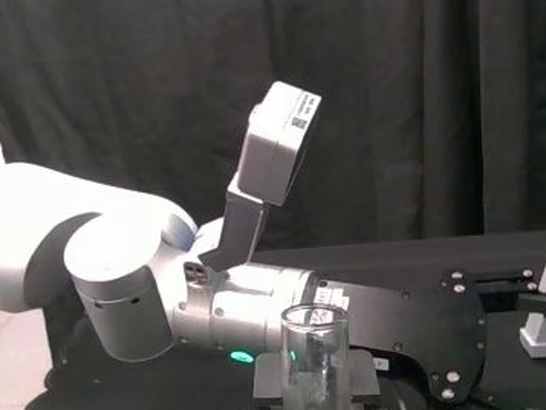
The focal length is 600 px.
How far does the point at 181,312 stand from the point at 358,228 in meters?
0.930

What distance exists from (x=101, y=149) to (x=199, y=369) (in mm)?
881

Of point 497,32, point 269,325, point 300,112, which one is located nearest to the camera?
point 300,112

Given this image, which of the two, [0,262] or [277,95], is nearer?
[277,95]

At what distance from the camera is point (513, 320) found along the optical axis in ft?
1.791

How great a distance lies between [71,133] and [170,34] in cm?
32.5

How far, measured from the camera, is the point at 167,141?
50.31 inches

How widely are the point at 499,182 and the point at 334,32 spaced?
453 millimetres

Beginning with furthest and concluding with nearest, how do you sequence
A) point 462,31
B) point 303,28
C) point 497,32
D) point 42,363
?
point 42,363, point 303,28, point 462,31, point 497,32

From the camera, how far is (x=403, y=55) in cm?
105.0

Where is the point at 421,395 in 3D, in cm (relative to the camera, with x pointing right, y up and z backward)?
(8.3, -10.7, -34.5)

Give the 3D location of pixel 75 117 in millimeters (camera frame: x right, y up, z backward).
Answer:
(-428, 191, -1296)

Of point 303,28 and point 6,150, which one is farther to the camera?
point 6,150

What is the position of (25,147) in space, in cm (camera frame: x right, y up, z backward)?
(-54.2, 12.6, -131.2)

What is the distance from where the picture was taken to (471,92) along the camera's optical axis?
935 millimetres

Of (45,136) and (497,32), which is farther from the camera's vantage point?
(45,136)

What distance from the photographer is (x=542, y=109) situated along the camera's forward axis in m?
0.794

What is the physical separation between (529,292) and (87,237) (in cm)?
26.3

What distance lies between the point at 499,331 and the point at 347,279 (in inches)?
6.57

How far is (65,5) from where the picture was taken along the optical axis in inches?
47.94

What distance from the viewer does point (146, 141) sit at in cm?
128.8

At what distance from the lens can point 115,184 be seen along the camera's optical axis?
1.335m

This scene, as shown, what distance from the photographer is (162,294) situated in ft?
1.168
